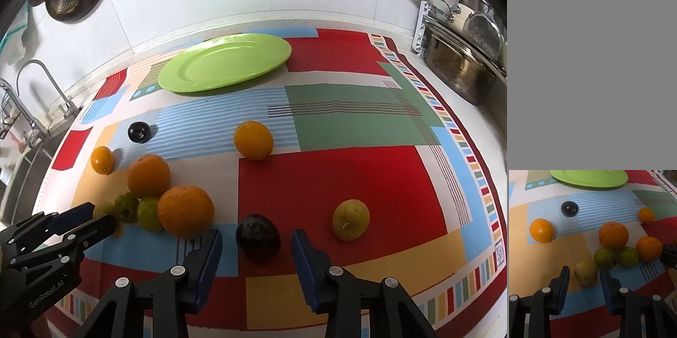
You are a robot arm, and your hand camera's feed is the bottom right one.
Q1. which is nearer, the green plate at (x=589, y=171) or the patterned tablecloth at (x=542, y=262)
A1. patterned tablecloth

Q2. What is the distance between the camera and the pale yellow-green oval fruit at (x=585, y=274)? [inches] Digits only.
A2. 4.2

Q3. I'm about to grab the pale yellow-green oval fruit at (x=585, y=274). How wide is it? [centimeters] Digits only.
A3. 2.4

